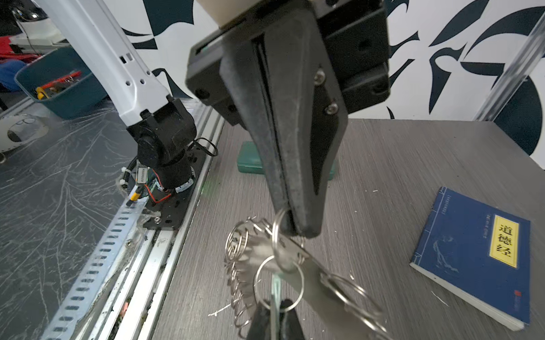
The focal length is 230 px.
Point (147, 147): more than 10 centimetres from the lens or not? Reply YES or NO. YES.
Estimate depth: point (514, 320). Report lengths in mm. 265 millimetres.
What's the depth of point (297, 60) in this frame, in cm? 9 centimetres.
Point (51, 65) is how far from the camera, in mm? 681 millimetres.
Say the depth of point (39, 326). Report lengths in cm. 27 centimetres.
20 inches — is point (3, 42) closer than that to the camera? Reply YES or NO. NO.
